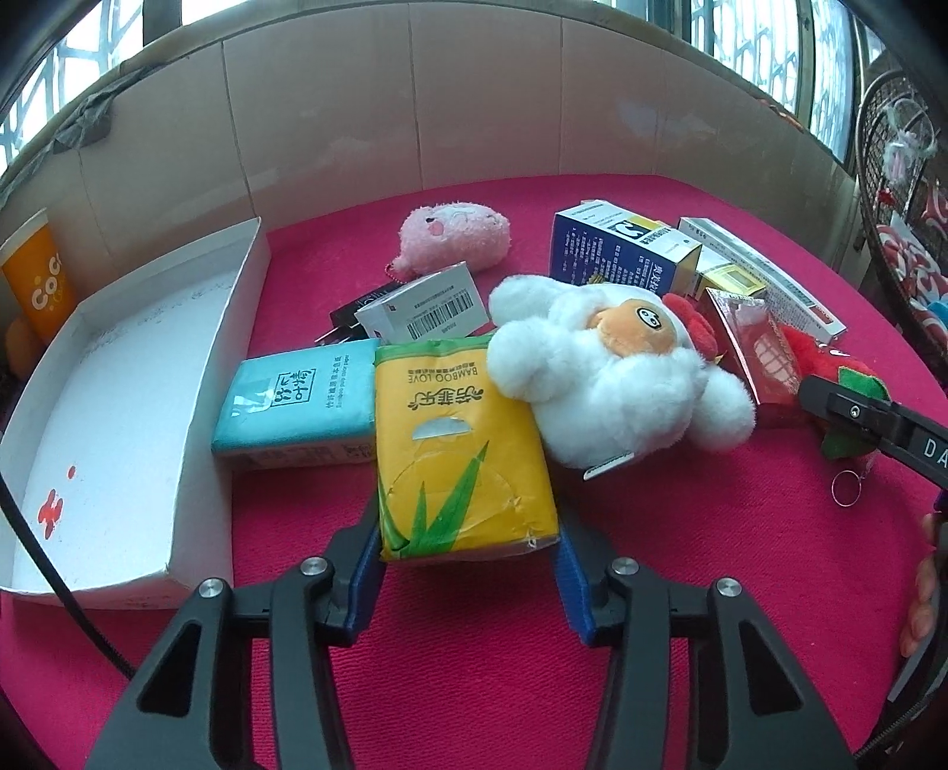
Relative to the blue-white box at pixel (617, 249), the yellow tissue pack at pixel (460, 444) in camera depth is closer.
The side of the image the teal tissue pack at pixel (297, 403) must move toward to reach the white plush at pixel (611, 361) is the right.
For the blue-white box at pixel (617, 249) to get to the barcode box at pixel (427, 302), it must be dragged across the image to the left.
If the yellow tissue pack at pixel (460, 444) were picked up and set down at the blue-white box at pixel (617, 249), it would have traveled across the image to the right.
